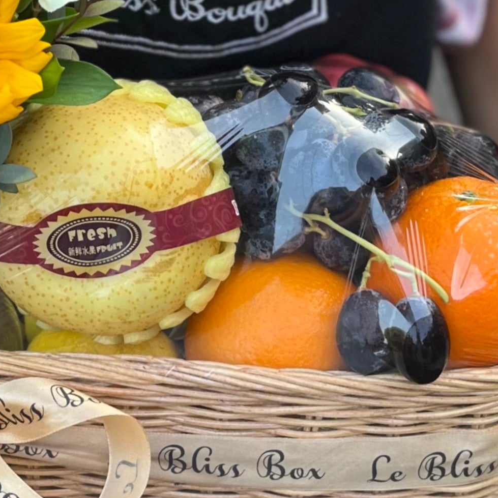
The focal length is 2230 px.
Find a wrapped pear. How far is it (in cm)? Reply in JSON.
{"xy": [114, 216], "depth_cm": 79.2}
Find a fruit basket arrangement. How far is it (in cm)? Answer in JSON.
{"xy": [238, 378], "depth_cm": 78.6}
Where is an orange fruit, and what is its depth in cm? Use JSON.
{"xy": [479, 267], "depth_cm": 79.1}
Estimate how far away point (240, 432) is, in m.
0.800
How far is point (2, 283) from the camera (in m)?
0.821
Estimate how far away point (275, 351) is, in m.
0.802
